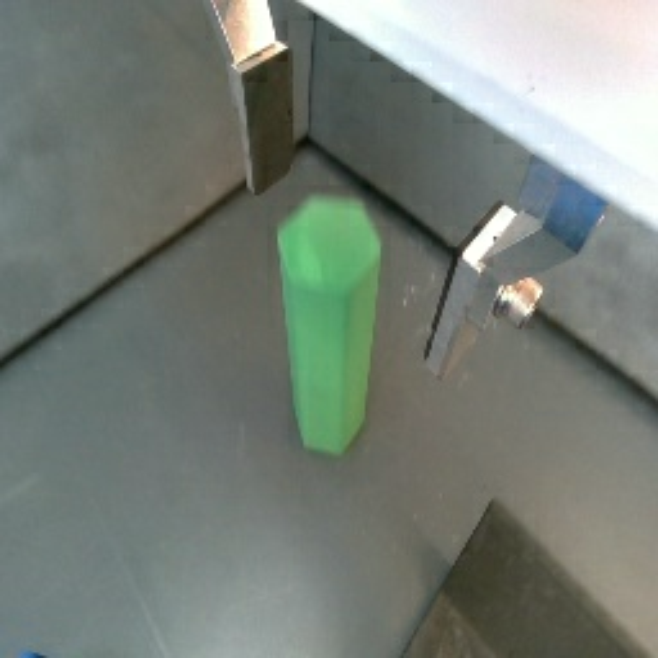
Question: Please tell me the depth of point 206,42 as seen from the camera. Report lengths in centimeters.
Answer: Approximately 30.7 cm

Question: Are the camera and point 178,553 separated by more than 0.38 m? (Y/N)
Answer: N

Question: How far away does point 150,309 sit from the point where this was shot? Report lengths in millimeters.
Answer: Approximately 274 mm

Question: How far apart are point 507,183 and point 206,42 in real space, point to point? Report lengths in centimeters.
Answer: Approximately 23.4 cm

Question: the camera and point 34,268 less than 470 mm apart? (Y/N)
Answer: Y

